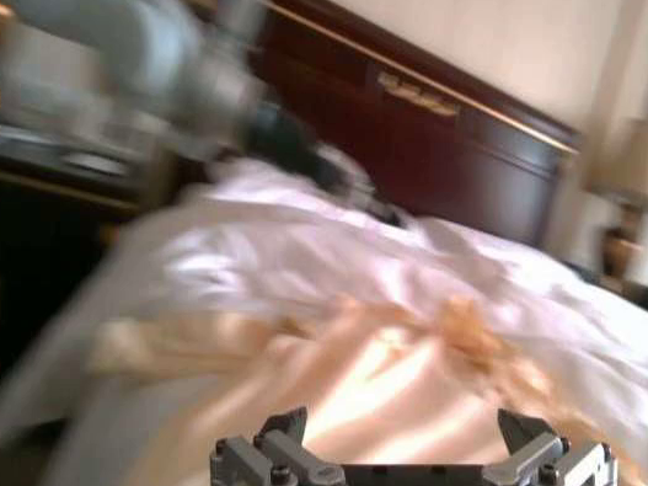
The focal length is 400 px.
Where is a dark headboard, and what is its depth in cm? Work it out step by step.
Location: (450, 148)
Edges: (260, 48), (550, 201)
Span in pixels = √((550 - 260)² + (201 - 48)²) = 328 px
True span ≈ 162.1 cm
Depth = focal length × true span / span in pixels = 400 × 162.1 / 328 = 197.7 cm
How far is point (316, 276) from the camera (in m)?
0.797
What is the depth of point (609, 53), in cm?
219.6
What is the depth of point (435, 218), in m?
1.867
